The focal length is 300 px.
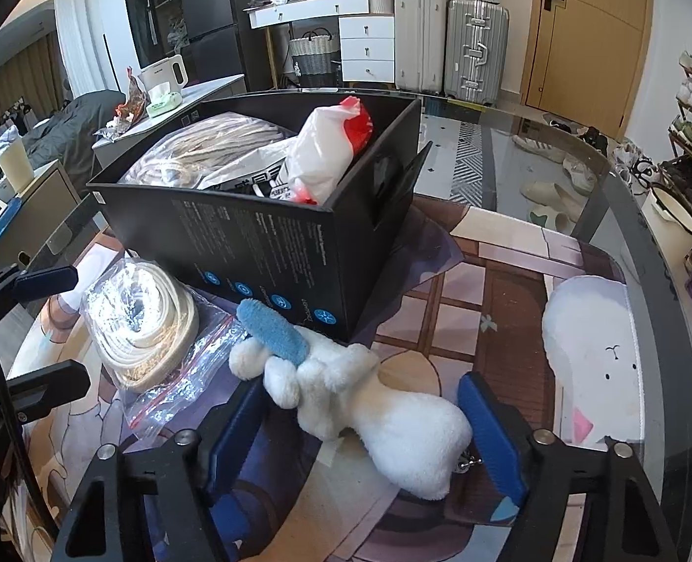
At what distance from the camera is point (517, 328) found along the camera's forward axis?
13.4 centimetres

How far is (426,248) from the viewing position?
17.2cm

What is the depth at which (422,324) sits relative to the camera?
140 mm

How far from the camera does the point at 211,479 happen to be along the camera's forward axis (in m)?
0.060

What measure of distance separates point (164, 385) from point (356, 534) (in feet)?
0.358

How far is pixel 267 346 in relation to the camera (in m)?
0.106

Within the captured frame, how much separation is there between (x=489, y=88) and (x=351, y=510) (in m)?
1.973

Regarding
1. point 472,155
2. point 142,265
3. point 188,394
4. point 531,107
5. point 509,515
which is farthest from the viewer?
point 531,107

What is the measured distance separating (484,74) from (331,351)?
1.892m

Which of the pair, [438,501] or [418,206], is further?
[418,206]

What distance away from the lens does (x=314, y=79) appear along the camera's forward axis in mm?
1776

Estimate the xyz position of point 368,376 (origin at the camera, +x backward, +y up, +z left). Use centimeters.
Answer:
(-10.3, -3.4, -0.8)

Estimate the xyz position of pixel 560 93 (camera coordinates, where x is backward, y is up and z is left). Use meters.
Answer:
(-1.476, 1.430, -1.539)

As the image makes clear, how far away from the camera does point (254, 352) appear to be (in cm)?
10.5

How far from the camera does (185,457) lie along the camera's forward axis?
0.204 feet

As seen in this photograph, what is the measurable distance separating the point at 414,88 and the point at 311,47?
753 mm

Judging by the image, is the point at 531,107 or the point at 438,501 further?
the point at 531,107

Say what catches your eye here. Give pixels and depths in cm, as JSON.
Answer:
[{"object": "printed mat", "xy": [447, 304], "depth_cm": 14.6}, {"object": "black box", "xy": [270, 235], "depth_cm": 9.9}, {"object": "white plush toy", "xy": [378, 402], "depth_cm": 9.7}]
